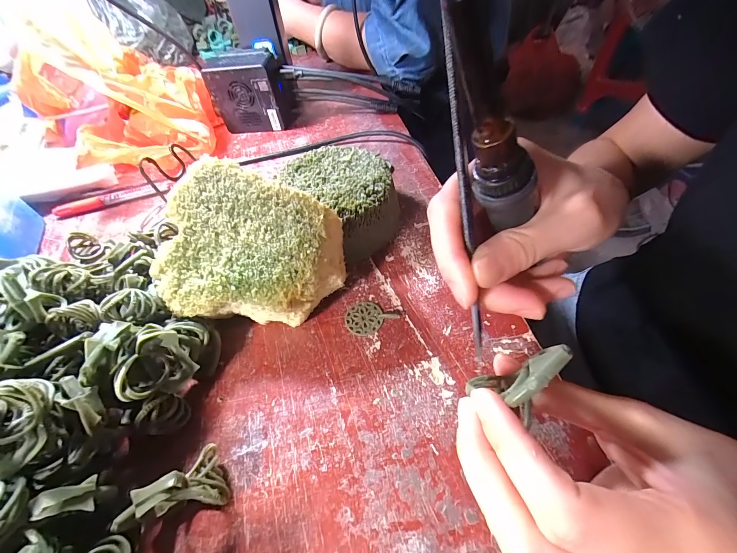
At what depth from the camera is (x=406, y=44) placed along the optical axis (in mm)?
411

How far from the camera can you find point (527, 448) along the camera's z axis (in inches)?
3.92

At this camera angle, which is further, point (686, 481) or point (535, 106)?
point (535, 106)

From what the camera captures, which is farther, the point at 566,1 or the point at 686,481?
the point at 566,1

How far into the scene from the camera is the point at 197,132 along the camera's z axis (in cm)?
34.0

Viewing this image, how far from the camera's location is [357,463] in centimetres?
16.3

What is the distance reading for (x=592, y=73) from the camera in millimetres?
1728

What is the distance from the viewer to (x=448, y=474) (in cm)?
15.5

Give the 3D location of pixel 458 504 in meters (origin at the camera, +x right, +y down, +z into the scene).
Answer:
(0.043, 0.109, 0.147)

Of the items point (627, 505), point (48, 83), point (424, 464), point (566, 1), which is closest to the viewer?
point (627, 505)

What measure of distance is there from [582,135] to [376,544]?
222.1 centimetres

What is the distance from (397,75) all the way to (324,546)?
52.3cm

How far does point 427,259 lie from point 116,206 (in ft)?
1.076

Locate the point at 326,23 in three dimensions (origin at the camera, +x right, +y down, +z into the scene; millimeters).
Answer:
(-63, -375, 459)

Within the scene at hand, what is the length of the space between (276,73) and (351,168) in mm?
203

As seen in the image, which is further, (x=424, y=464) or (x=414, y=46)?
(x=414, y=46)

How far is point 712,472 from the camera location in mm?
101

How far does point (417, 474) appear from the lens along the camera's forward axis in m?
0.157

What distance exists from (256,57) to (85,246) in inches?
10.26

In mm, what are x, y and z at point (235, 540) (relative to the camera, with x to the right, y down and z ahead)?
(-64, 127, 149)

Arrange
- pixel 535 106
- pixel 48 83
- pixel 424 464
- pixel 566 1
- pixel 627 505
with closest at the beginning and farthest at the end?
pixel 627 505
pixel 424 464
pixel 48 83
pixel 535 106
pixel 566 1

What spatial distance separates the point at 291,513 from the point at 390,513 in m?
0.049

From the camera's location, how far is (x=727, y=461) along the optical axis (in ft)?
0.350
